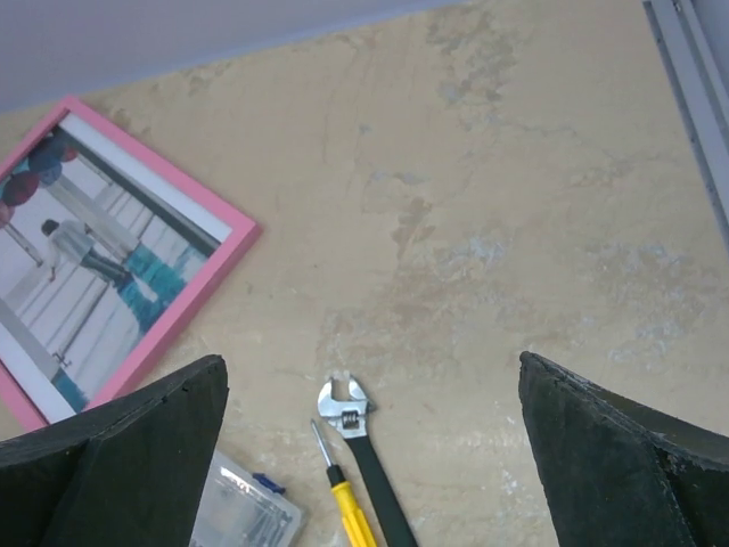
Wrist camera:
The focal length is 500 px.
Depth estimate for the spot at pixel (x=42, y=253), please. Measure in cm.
66.4

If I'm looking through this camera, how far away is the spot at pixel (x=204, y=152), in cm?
65.7

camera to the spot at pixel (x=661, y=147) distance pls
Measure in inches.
19.2

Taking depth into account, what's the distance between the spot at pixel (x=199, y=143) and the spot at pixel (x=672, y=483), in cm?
68.3

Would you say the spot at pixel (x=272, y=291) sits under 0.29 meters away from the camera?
Nope.

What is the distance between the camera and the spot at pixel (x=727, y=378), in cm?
39.9

